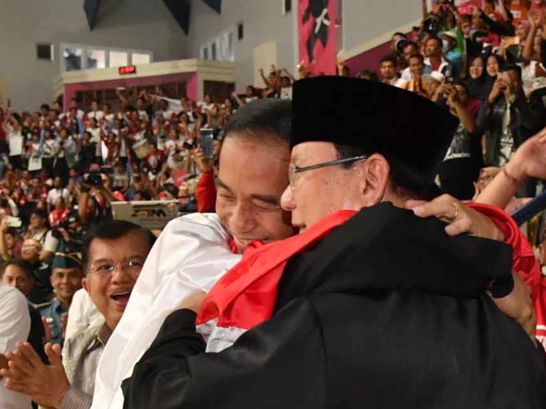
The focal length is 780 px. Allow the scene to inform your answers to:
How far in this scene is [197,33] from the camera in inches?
883

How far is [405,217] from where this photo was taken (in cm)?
100

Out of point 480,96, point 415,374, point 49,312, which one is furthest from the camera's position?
point 480,96

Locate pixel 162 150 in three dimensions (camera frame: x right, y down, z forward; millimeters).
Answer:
(-2083, -1017, 14807)

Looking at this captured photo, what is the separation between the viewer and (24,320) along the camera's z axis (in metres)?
3.09

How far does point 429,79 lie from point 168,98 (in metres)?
12.3

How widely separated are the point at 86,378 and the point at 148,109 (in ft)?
48.5

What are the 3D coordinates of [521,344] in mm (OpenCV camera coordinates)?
(344, 194, 1093)

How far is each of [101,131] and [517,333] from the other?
15376mm

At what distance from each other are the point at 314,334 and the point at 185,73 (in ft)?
62.8

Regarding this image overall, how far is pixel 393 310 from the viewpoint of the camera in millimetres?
978

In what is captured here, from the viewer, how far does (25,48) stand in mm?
21295

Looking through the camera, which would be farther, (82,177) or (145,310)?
(82,177)

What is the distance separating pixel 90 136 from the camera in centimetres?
1589

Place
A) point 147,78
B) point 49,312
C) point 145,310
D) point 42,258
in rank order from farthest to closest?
point 147,78, point 42,258, point 49,312, point 145,310

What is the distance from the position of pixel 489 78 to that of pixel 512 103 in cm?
82

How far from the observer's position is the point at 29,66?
2126 cm

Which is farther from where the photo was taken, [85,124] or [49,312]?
[85,124]

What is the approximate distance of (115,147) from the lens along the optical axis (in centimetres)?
1536

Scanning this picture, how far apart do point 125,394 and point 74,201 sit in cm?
1240

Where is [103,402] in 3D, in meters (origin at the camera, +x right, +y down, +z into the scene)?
(-0.28, 0.33, 1.30)

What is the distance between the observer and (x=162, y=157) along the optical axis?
14.4 m

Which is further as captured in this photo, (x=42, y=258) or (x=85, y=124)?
(x=85, y=124)
